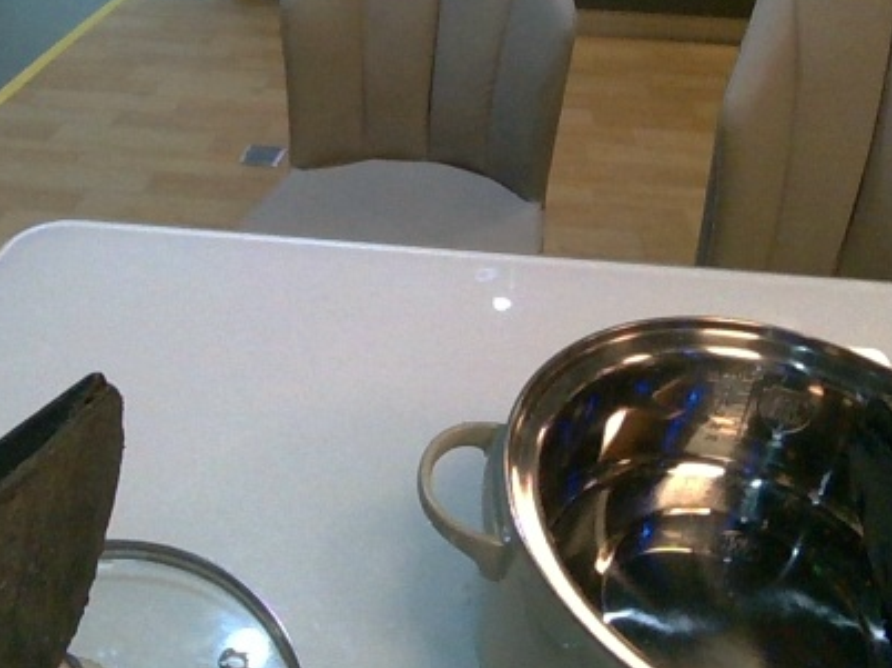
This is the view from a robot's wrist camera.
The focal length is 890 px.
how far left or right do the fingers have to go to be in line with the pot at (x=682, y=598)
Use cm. right by 13.5 cm
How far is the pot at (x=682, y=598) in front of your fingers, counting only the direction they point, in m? 0.218 m
